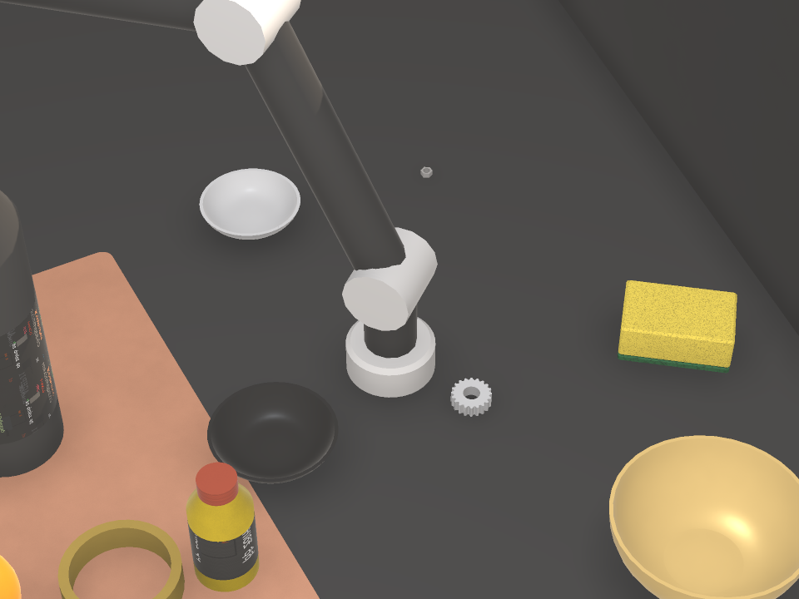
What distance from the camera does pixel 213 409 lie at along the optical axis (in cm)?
142.4

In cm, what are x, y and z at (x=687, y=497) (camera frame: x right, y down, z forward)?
(22.4, 15.4, 134.0)

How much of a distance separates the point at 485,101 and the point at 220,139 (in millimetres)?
266

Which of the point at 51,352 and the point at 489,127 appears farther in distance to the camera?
the point at 489,127

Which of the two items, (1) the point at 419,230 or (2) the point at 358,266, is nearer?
(2) the point at 358,266

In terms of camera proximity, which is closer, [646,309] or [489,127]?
[646,309]

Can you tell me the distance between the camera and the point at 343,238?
52.84 inches

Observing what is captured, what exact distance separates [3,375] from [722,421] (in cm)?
57.7

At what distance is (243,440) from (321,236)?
0.253 meters

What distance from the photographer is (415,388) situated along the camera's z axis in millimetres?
1431

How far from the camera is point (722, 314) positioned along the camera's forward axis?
144.8 cm

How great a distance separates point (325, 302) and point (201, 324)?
10.9 cm

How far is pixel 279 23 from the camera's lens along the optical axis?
1236 mm

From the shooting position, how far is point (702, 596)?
1220mm

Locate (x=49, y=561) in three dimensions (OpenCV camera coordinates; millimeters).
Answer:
(-267, 200, 1315)

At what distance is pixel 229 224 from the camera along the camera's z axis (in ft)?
5.179

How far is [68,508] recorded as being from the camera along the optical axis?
135.1 centimetres
